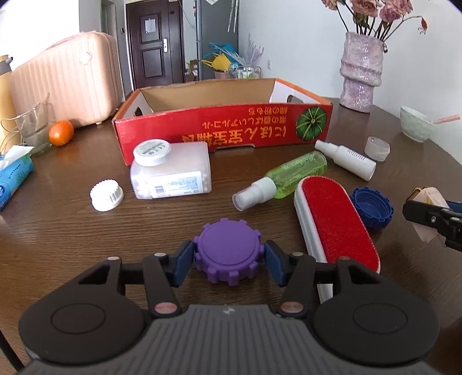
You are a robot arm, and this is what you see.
Input: Which half of the photo could you skip when looking for the blue cap near x=372, y=206, left or right?
(1) left (2) right
Output: (1) left
Input: Suppose the blue cap near x=372, y=206 leans over sideways onto the white pill bottle near x=173, y=173. Which side of the blue cap near x=372, y=206 should be propped, left or right, camera's view?
(1) left (2) right
Output: (1) left
Input: Would cropping away the left half of the photo leave the white spray bottle near x=346, y=159 in it?
(1) no (2) yes
Output: (2) yes
Input: Using pixel coordinates with the origin at the top-left corner, does the white cap near x=106, y=198 have a larger x value than the white spray bottle near x=346, y=159?
(1) yes (2) no
Output: (2) no
